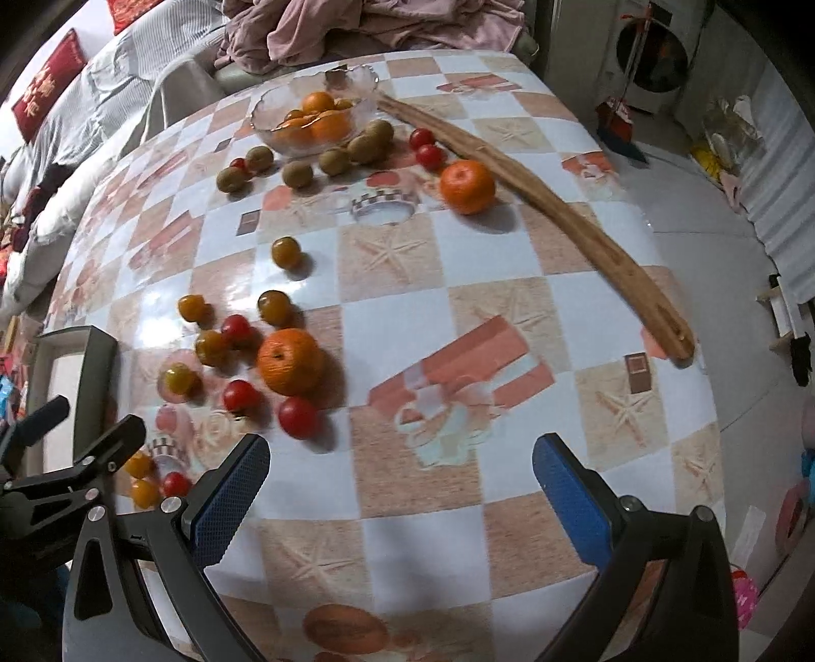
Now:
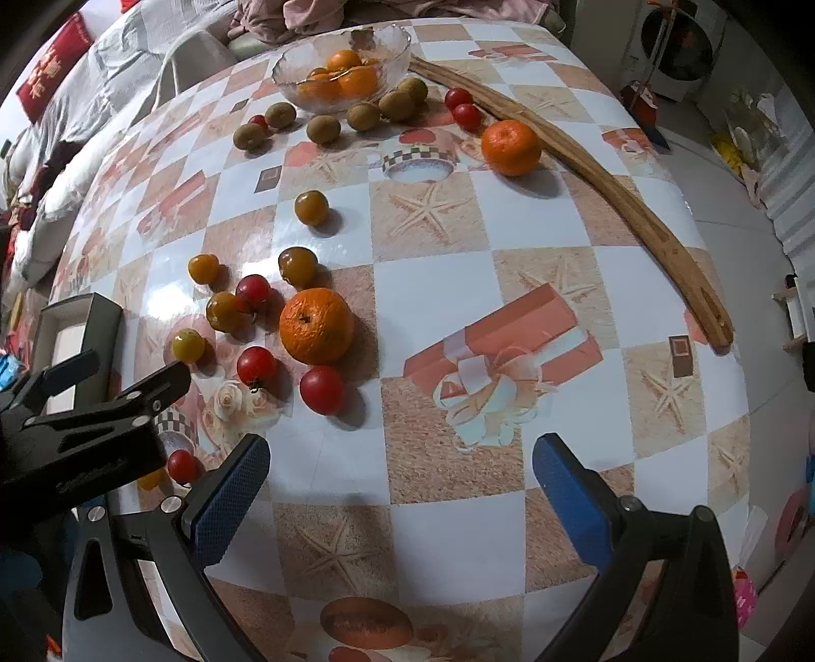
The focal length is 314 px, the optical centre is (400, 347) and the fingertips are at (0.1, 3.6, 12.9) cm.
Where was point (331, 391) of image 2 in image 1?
[305, 418]
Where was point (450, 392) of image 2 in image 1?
[409, 418]
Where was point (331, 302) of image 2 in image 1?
[301, 341]
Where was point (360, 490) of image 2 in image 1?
[333, 506]
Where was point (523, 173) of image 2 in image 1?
[479, 211]
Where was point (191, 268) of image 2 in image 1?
[180, 306]
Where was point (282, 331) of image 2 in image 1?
[261, 366]
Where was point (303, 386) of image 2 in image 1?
[280, 414]
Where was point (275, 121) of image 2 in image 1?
[254, 165]
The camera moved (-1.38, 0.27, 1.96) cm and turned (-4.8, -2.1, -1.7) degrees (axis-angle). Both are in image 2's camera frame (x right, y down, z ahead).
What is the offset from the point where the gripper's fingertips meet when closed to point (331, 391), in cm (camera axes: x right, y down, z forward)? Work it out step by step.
Match in image 1: (305, 418)
Lens distortion: too large to triangulate
Estimated depth ≈ 13.8 cm
Right of the camera = (x − centre x) × depth / focal length = (331 − 400) × 13.8 / 314 = -3.0 cm
Down from the camera = (y − centre y) × depth / focal length = (391 − 347) × 13.8 / 314 = 1.9 cm
Offset = (right, down, depth) − fingertips = (-3.0, 1.9, 13.8) − (0.1, 3.6, 12.9) = (-3.1, -1.7, 0.9) cm
Between the fingers? maybe
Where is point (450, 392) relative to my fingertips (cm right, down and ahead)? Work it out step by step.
Match in image 1: (409, 418)
Lens distortion: small
Corrected for the turn = (409, 418) rotated by (4.8, 2.1, 1.7) degrees = (419, 391)
Disparity in x = 419 − 450 = -31 px
Pixels from centre = 419 − 400 = 19 px
Depth = (focal length × move right − pixels from centre × move ahead) / disparity = (314 × (-1.38) − 19 × 1.96) / (-31) = (-433.32 − 37.24) / (-31) = -470.56 / (-31) = 15.2 cm
Right of the camera = (x − centre x) × depth / focal length = (450 − 400) × 15.2 / 314 = 2.4 cm
Down from the camera = (y − centre y) × depth / focal length = (392 − 347) × 15.2 / 314 = 2.2 cm
Offset = (right, down, depth) − fingertips = (2.4, 2.2, 15.2) − (0.1, 3.6, 12.9) = (2.3, -1.4, 2.3) cm
Between the fingers? no
